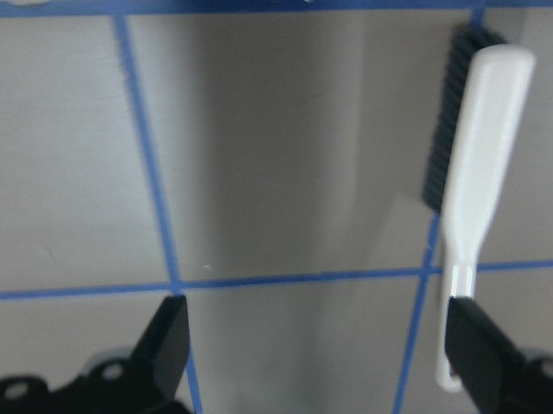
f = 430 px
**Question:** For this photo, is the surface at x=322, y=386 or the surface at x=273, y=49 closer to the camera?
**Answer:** the surface at x=273, y=49

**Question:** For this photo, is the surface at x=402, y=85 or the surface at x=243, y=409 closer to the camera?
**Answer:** the surface at x=402, y=85

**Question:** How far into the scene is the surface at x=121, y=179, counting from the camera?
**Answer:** 34.1 centimetres

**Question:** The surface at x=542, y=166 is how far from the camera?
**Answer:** 36.1 centimetres

